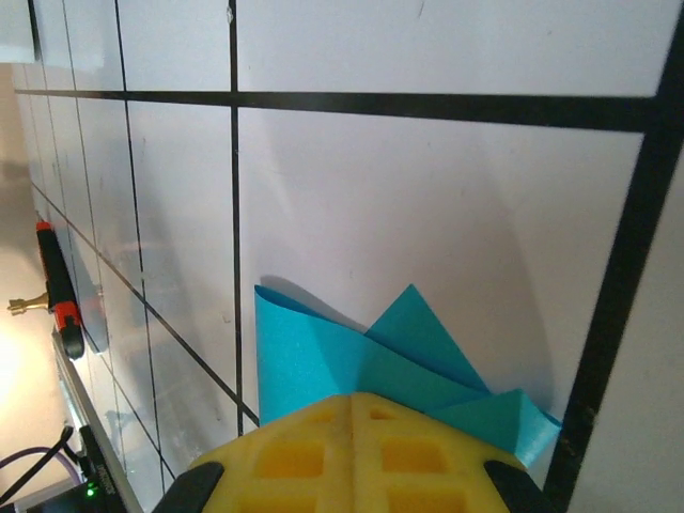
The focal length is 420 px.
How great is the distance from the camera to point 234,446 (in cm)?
6.9

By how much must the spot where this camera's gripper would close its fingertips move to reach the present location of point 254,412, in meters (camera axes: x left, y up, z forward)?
(0.031, -0.016, 0.047)

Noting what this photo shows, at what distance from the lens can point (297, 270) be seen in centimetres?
10.7

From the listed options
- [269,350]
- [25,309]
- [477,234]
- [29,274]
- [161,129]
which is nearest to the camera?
[477,234]

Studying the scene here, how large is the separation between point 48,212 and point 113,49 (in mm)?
317

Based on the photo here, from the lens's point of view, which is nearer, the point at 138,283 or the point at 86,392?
the point at 138,283

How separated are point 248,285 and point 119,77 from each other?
0.129 metres

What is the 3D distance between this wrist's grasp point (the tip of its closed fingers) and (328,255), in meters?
0.036

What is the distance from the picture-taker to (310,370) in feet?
0.340

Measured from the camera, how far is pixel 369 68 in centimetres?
7.8

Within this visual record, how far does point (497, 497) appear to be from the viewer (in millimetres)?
54

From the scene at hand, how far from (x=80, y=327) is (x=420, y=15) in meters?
0.413

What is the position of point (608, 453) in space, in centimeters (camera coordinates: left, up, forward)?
(-3.7, -2.7, 5.7)

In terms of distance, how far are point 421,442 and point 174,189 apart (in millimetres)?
131

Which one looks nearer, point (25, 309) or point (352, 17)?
point (352, 17)

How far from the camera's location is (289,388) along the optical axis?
0.111 m

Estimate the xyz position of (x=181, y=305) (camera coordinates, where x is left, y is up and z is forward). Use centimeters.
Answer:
(6.7, -1.8, 17.6)

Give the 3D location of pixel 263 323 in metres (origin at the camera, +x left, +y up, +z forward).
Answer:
(0.021, -0.017, 0.116)

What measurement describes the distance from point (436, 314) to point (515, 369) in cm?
1.6

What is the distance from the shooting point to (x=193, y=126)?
0.452ft

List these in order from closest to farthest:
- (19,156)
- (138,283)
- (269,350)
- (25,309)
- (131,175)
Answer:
1. (269,350)
2. (131,175)
3. (138,283)
4. (25,309)
5. (19,156)

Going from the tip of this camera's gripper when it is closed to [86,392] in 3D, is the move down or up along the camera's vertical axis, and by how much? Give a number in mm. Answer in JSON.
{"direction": "down", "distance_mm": 118}

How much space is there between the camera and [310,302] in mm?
105

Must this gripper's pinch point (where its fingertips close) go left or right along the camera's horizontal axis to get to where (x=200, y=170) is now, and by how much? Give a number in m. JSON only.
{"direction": "left", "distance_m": 0.049}

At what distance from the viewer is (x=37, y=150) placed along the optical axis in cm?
41.4

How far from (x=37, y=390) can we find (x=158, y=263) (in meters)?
0.624

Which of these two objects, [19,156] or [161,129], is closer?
[161,129]
